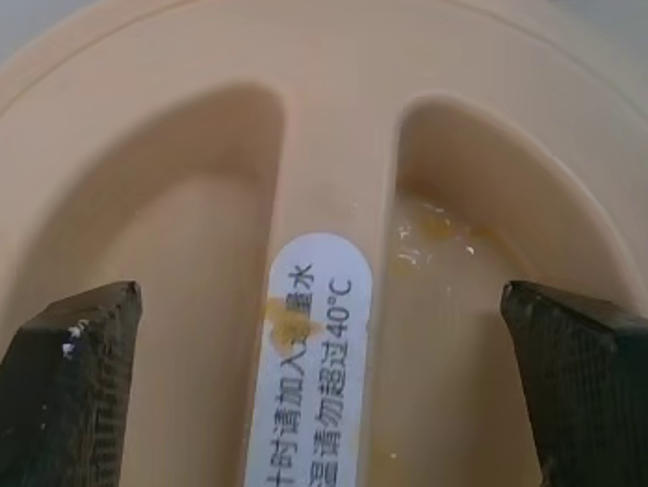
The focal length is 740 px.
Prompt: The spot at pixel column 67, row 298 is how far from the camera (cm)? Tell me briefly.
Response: Looking through the camera, the spot at pixel column 67, row 298 is about 10.2 centimeters away.

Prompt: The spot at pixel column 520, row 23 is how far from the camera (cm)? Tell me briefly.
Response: Looking through the camera, the spot at pixel column 520, row 23 is about 11.3 centimeters away.

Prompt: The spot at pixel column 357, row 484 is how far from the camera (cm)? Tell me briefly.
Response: Looking through the camera, the spot at pixel column 357, row 484 is about 8.2 centimeters away.

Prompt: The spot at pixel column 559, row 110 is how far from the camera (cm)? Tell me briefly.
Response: Looking through the camera, the spot at pixel column 559, row 110 is about 10.8 centimeters away.

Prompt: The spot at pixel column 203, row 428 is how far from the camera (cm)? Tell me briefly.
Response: Looking through the camera, the spot at pixel column 203, row 428 is about 10.6 centimeters away.

